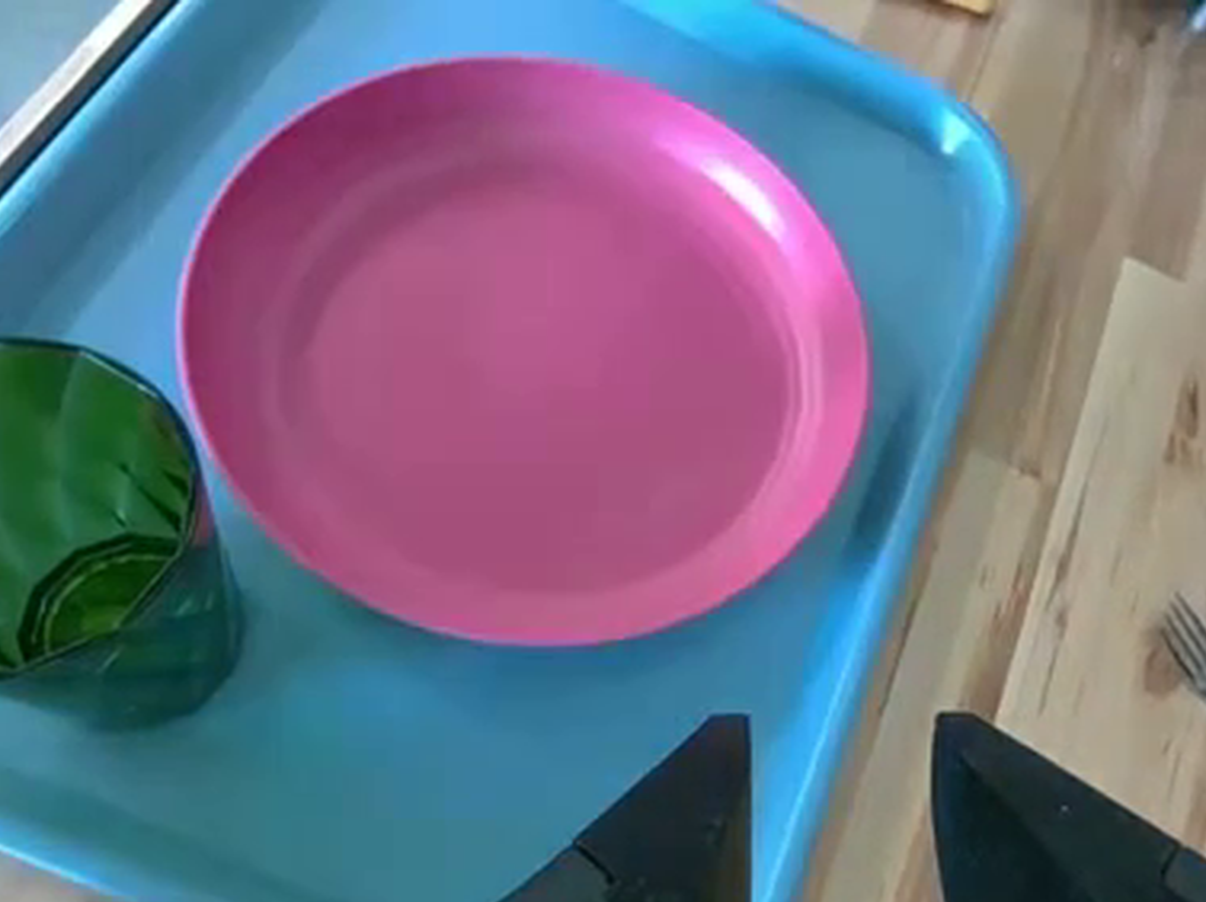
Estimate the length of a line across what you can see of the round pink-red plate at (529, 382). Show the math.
Physical size ~ 24.7 cm
Edge pixels: (183, 351), (865, 351)
Size in pixels = 865 - 183 = 682 px
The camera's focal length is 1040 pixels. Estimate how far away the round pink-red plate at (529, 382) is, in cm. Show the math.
Distance = focal length * physical size / size in pixels = 1040 * 24.7 / 682 = 37.7 cm
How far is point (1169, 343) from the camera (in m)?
0.506
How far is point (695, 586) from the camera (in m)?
0.378
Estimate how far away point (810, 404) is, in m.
0.417
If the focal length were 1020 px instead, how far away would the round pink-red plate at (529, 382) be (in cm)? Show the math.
Distance = focal length * physical size / size in pixels = 1020 * 24.7 / 682 = 36.9 cm
